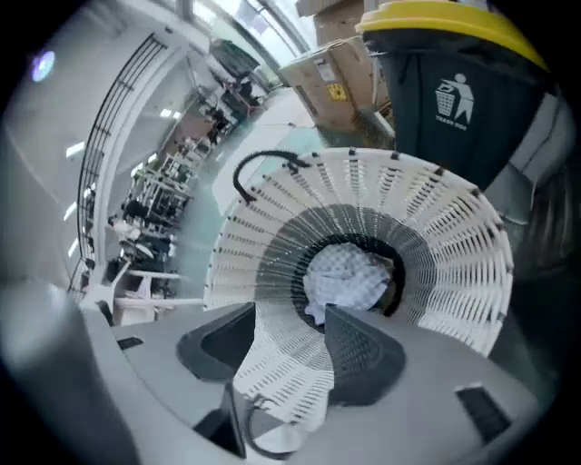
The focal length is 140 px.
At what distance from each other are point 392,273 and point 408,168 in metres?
0.372

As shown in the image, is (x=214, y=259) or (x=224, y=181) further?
(x=224, y=181)

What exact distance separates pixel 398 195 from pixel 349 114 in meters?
0.648

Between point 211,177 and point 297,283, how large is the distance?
2474mm

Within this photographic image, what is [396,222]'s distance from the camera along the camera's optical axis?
0.211m

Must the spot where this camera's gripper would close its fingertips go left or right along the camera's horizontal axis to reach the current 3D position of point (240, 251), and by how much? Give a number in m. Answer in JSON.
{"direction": "left", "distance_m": 0.114}

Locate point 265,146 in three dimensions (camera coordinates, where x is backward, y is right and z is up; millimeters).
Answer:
(-1172, -240, 877)

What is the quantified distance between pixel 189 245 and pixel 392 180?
2.232 m

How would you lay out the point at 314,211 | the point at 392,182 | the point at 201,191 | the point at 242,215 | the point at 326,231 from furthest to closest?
the point at 201,191
the point at 326,231
the point at 314,211
the point at 242,215
the point at 392,182

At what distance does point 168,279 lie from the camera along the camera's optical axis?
1.856 m

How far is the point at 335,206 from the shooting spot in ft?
0.919

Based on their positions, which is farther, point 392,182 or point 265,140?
point 265,140

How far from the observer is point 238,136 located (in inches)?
79.72

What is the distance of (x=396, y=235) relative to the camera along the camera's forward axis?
0.253m

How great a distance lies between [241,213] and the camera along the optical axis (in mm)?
267

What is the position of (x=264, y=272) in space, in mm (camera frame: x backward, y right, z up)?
(-390, -75, -104)

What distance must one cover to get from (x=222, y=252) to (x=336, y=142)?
82.1 cm

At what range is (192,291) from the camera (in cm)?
125.3

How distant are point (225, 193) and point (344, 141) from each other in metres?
1.241

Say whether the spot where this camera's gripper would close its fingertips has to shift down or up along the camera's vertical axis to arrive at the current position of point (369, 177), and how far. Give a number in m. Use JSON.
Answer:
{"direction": "up", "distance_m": 0.130}

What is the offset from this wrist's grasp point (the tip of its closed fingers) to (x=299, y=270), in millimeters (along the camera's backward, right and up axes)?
(-355, 37, -59)

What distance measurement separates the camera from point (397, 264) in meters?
0.334

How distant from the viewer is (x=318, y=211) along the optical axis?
1.037 ft

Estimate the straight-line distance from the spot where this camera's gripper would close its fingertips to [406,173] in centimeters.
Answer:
17.5

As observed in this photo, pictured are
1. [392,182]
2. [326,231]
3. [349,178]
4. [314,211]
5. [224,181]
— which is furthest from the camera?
[224,181]

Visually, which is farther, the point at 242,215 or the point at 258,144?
the point at 258,144

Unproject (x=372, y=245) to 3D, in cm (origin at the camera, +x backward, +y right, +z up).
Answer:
(-37.7, 24.8, -2.5)
